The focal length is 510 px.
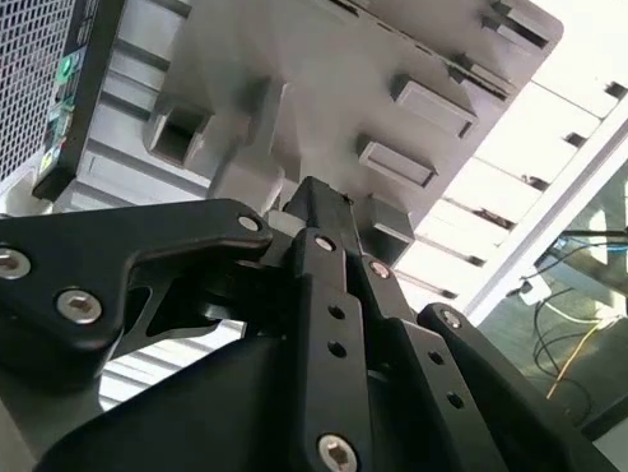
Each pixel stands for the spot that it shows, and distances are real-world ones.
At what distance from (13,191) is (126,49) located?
0.12 metres

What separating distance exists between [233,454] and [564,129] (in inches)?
14.62

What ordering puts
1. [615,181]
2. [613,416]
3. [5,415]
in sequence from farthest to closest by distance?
[613,416] → [615,181] → [5,415]

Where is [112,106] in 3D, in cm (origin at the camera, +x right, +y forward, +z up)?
(-14.4, 35.2, 9.2)

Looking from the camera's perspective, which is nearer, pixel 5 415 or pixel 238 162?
pixel 5 415

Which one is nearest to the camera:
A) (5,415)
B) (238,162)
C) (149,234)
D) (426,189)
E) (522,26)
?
(5,415)

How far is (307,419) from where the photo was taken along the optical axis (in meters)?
0.07

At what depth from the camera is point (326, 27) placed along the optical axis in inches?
12.62

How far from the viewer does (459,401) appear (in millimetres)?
90

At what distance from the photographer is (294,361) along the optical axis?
0.268ft

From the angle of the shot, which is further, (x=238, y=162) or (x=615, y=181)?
(x=615, y=181)

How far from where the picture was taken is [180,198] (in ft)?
1.29

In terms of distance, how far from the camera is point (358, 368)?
0.09m

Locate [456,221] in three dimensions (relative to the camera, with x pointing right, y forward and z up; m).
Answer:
(0.113, 0.407, 0.012)

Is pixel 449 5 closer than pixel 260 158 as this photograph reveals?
No

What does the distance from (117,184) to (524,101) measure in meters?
0.30

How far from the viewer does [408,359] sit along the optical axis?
0.314 ft

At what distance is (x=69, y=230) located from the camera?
85 millimetres

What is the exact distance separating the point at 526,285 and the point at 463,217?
1138 millimetres

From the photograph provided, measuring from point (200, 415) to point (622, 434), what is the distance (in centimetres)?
201.9

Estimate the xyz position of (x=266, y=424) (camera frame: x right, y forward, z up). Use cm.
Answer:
(-0.7, 7.4, -2.8)

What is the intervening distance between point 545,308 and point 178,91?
4.636ft

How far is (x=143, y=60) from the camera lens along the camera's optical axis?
336 millimetres
